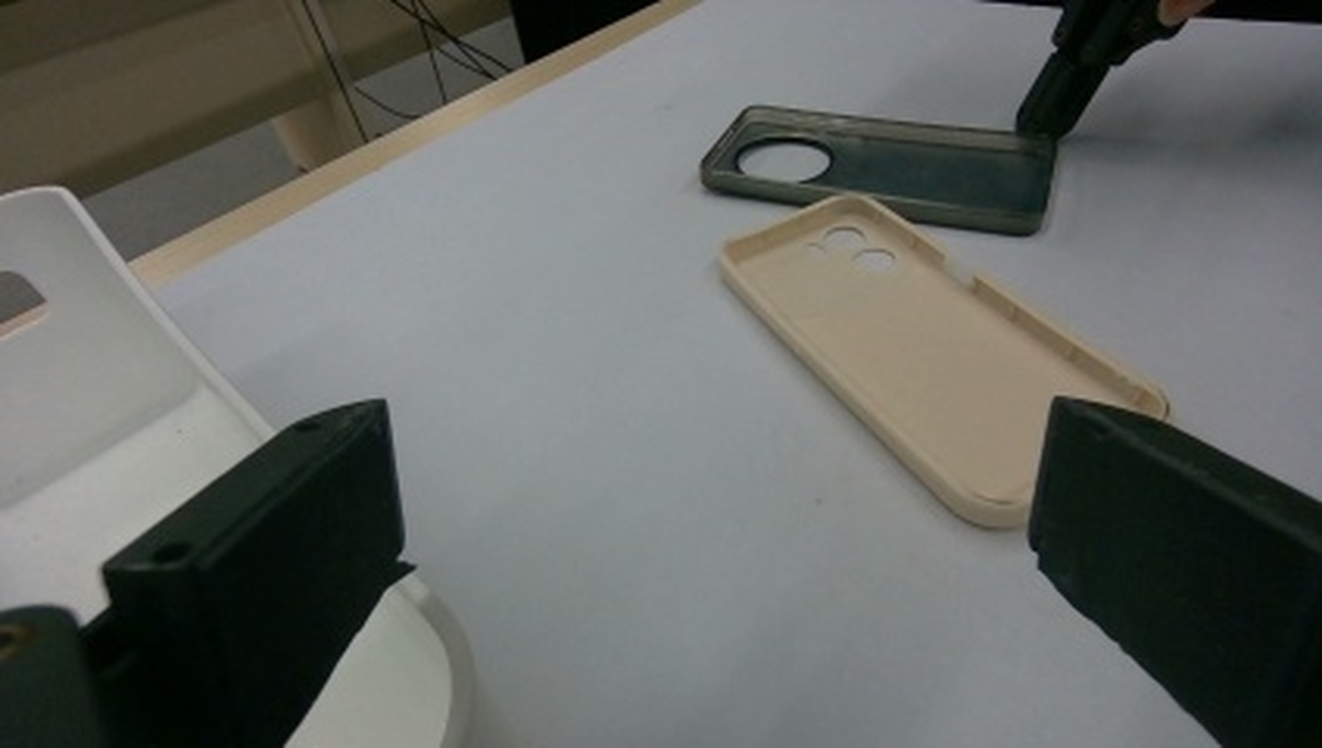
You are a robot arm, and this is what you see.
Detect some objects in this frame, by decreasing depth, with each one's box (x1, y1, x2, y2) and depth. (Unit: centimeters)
- dark translucent phone case: [702, 106, 1057, 237], 32.7 cm
- white plastic basket: [0, 187, 474, 745], 26.0 cm
- beige phone case: [723, 196, 1169, 527], 24.8 cm

